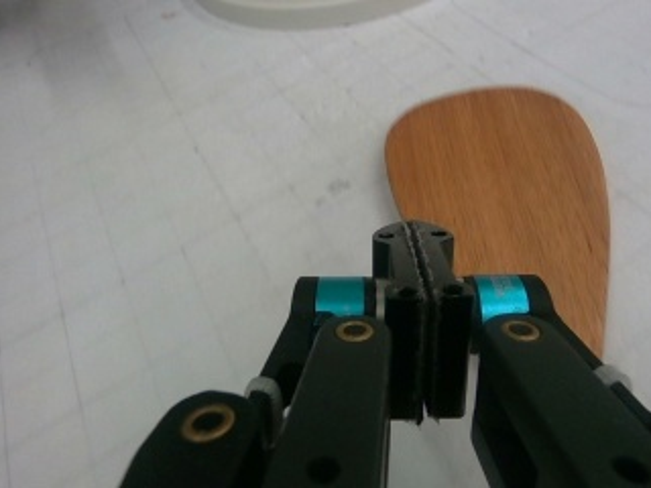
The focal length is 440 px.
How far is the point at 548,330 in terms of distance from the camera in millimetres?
64

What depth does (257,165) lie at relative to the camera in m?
0.19

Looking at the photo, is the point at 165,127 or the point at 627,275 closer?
the point at 627,275

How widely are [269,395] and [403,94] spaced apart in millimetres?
164

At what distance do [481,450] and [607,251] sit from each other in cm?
9.6

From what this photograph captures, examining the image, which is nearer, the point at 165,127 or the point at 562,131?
the point at 562,131

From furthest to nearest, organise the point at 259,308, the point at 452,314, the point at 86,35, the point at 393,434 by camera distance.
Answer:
the point at 86,35 > the point at 259,308 > the point at 393,434 > the point at 452,314

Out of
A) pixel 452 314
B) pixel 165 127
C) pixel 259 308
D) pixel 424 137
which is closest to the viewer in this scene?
pixel 452 314

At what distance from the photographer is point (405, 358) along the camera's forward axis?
72mm

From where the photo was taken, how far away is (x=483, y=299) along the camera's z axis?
0.07 meters

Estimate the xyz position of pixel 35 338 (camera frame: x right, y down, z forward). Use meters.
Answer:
(-0.103, 0.034, 0.166)

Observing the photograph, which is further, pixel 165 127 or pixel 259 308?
pixel 165 127

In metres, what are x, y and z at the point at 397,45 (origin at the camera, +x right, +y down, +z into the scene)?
(0.036, -0.098, 0.216)

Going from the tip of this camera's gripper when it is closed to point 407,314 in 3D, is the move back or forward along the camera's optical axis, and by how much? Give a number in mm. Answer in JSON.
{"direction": "back", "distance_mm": 40}

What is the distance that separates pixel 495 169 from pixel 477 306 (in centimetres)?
10.0

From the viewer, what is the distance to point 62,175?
21.5 cm

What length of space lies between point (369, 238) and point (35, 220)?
0.15m

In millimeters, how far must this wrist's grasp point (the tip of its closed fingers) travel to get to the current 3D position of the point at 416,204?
54

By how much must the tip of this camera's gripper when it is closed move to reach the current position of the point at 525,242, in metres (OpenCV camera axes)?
(0.046, -0.007, 0.026)

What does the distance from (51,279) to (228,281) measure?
75mm

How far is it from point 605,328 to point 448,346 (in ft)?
0.26

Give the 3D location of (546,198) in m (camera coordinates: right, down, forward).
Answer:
(0.077, -0.016, 0.148)

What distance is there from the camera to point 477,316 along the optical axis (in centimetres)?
7.3

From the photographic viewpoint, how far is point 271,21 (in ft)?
0.80

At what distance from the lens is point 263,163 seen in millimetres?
190

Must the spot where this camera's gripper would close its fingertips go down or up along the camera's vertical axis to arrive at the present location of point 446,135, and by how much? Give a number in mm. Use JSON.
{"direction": "up", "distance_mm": 50}

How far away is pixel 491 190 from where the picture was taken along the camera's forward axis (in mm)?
155
